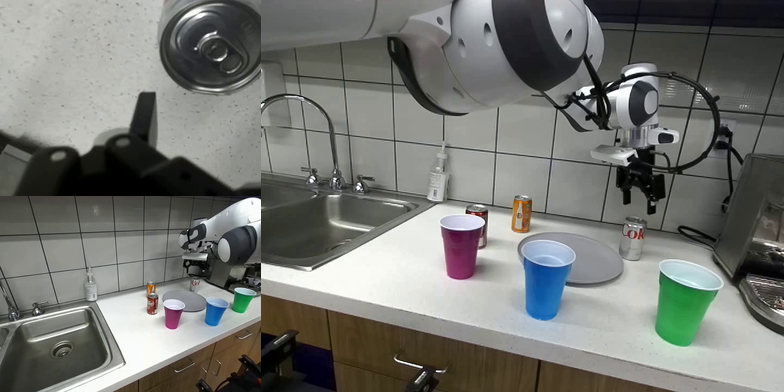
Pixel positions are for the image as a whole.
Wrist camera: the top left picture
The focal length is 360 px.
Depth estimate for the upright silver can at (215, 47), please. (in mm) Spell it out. one hundred sixty-six millimetres
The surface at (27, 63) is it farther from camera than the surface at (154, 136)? yes
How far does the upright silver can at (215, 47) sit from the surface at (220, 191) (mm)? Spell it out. ninety-six millimetres
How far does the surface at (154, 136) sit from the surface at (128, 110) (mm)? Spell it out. two hundred two millimetres
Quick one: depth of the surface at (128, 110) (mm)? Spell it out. three hundred thirty-seven millimetres
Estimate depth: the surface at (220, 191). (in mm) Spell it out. eighty-three millimetres
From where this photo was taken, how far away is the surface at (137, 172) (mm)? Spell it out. one hundred millimetres
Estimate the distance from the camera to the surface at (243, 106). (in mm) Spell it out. three hundred sixteen millimetres
